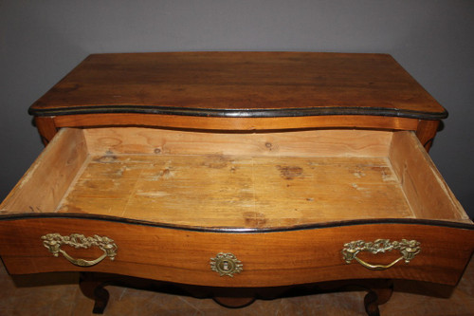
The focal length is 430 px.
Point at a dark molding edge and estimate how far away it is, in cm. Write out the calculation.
Pixel: (236, 111)
Opposite edges: (28, 111), (446, 114)
Size in pixels = sqrt((446 - 28)^2 + (114 - 111)^2) = 418 px
Physical size: about 89.7 cm
Distance from the camera = focal length * physical size / size in pixels = 430 * 89.7 / 418 = 92.3 cm
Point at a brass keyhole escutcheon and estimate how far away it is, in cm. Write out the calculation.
Pixel: (226, 264)
Opposite edges: (210, 261), (242, 268)
Size in pixels = sqrt((242 - 210)^2 + (268 - 261)^2) = 33 px
Physical size: about 6.3 cm
Distance from the camera = focal length * physical size / size in pixels = 430 * 6.3 / 33 = 82.1 cm
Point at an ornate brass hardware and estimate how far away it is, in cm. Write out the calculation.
Pixel: (380, 248)
Opposite edges: (342, 252), (420, 249)
Size in pixels = sqrt((420 - 342)^2 + (252 - 249)^2) = 78 px
Physical size: about 15.0 cm
Distance from the camera = focal length * physical size / size in pixels = 430 * 15.0 / 78 = 82.7 cm
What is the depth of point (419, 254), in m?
0.83
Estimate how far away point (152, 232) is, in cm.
80.6
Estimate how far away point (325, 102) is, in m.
0.93
